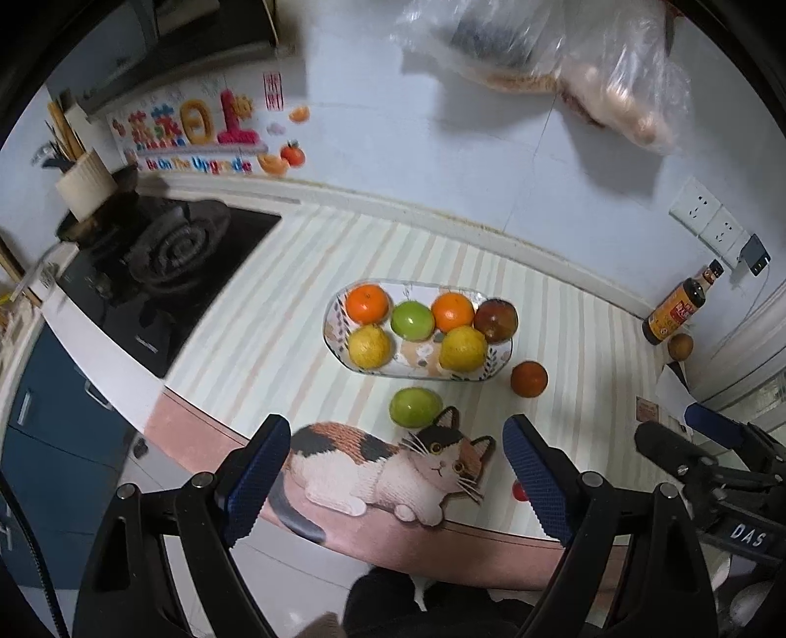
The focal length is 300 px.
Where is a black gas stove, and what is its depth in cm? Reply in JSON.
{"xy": [154, 271], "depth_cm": 44.5}
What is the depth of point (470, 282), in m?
0.512
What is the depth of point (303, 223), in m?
0.560
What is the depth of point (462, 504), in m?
0.330
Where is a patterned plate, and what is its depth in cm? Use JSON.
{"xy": [413, 359], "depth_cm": 42.0}
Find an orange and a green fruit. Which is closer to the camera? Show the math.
Orange: at (451, 308), depth ≈ 41.2 cm
Green fruit: at (413, 406), depth ≈ 34.7 cm
Compare the depths: 34.7 < 41.2
Closer: green fruit
